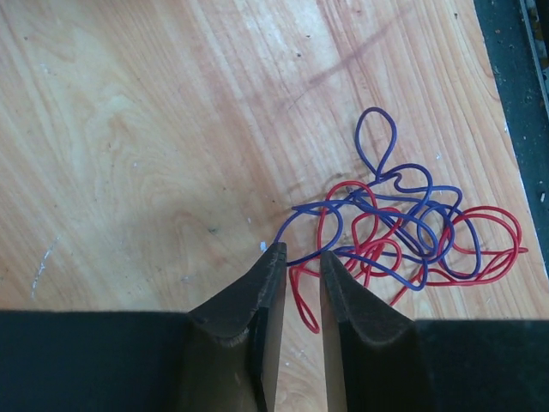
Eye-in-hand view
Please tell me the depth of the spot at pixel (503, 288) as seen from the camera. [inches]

7.8 in

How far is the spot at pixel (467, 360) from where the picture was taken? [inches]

1.2 in

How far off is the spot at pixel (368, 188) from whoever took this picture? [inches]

7.0 in

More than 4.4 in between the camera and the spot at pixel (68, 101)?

yes

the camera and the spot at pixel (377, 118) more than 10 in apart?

no

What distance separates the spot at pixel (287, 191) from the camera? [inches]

7.0 in

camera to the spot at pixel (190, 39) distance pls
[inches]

6.4 in

